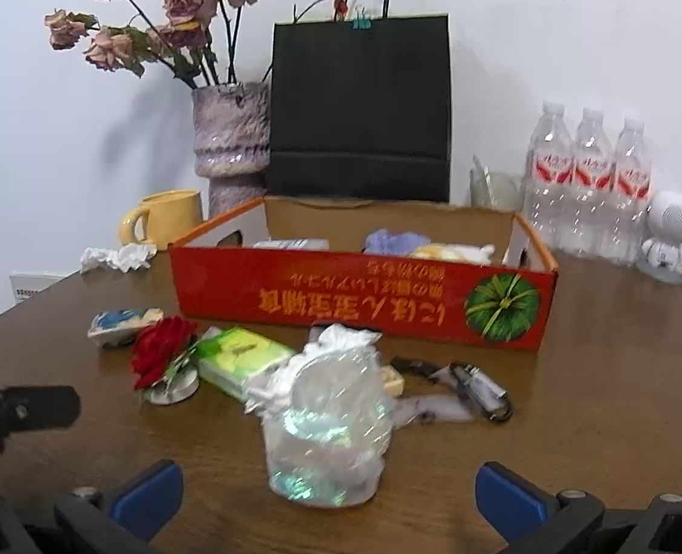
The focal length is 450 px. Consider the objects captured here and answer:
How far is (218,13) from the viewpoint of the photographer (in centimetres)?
69.8

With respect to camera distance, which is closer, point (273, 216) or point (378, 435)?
point (378, 435)

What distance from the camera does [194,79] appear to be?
0.701 m

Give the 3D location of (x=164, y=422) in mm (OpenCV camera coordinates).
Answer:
(-113, 89, 261)

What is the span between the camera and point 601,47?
540mm

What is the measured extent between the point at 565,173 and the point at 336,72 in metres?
0.346

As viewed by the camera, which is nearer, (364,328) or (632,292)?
(364,328)

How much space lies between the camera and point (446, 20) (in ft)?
1.655

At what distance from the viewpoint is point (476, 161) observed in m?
0.666

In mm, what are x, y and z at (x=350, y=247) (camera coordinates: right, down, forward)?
(12, -38, 581)

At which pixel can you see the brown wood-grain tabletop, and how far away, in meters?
[603, 406], 0.272 meters

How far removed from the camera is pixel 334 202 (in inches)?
22.44

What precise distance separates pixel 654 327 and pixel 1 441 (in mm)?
534

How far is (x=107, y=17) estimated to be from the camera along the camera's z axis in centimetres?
76.2

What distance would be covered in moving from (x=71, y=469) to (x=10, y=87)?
119.9 centimetres

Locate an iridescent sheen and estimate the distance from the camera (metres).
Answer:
(327, 437), 0.184 metres

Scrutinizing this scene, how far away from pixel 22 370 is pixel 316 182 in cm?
45.2

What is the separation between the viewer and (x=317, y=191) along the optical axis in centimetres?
64.1

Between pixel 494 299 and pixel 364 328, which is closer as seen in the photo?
pixel 494 299
